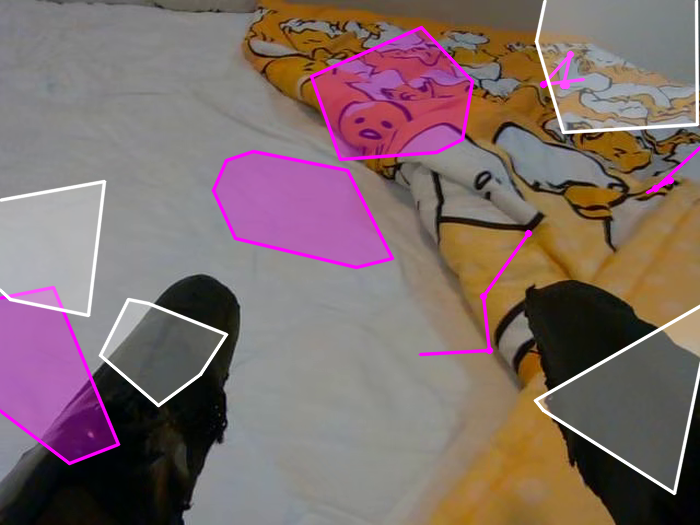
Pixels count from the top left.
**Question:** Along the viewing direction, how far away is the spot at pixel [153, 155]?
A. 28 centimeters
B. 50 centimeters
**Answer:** B

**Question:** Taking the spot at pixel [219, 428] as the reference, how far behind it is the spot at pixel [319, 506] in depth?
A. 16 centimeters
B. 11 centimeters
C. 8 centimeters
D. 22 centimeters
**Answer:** A

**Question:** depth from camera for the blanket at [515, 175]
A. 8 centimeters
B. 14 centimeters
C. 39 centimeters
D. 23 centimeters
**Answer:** C

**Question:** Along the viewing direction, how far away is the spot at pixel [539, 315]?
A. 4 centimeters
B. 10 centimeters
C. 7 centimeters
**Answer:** B

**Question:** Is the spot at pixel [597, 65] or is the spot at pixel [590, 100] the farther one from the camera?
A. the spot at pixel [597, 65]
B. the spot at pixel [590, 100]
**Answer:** A

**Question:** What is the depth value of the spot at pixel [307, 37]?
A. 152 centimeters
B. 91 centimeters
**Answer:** B

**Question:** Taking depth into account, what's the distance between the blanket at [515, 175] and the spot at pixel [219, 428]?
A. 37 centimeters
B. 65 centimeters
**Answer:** A

